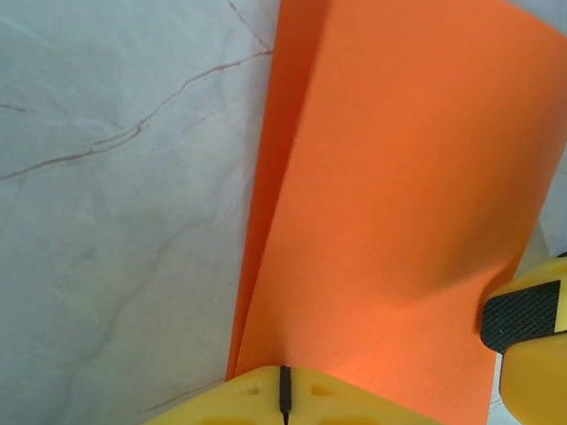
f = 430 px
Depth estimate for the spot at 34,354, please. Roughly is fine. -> 0.07m
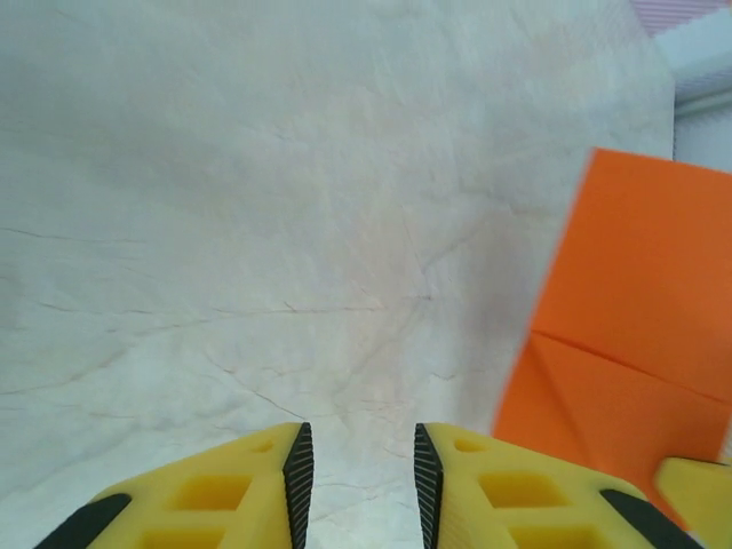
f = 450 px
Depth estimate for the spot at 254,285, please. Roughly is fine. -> 0.20m
